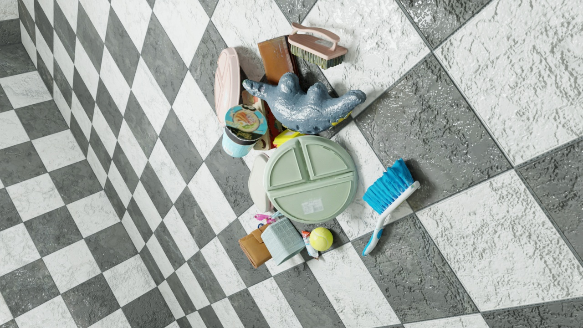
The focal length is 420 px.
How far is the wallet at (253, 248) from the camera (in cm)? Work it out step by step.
Opposite edges: (238, 243), (269, 224)
Real size: about 11.6 cm
Apparent size = sqrt((269 - 238)^2 + (243 - 224)^2) = 36 px
Distance = focal length * real size / apparent size = 420 * 11.6 / 36 = 135.3 cm
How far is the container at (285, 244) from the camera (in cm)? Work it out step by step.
Opposite edges: (272, 222), (293, 256)
Real size: about 12.3 cm
Apparent size = sqrt((293 - 272)^2 + (256 - 222)^2) = 40 px
Distance = focal length * real size / apparent size = 420 * 12.3 / 40 = 129.2 cm
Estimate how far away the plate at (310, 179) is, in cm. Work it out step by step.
Opposite edges: (263, 179), (357, 179)
Real size: about 23.0 cm
Apparent size = 357 - 263 = 94 px
Distance = focal length * real size / apparent size = 420 * 23.0 / 94 = 102.8 cm
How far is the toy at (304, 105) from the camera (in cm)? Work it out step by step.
Opposite edges: (242, 83), (352, 111)
Real size: about 26.7 cm
Apparent size = sqrt((352 - 242)^2 + (111 - 83)^2) = 114 px
Distance = focal length * real size / apparent size = 420 * 26.7 / 114 = 98.4 cm
